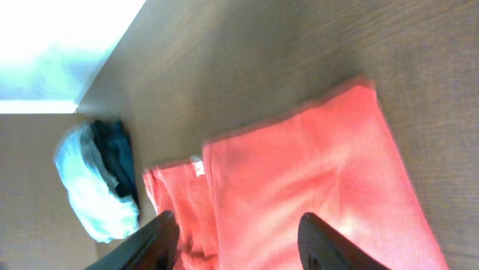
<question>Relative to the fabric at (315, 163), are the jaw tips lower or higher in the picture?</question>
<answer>The jaw tips are lower in the picture.</answer>
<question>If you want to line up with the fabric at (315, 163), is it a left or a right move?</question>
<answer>Right!</answer>
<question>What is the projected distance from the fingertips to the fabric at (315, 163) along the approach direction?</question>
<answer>11.8 cm along the approach axis.</answer>
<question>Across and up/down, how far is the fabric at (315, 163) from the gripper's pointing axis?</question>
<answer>It's 7.0 cm right and 4.5 cm down.</answer>
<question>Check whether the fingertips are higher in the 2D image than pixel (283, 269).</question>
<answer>Yes.</answer>
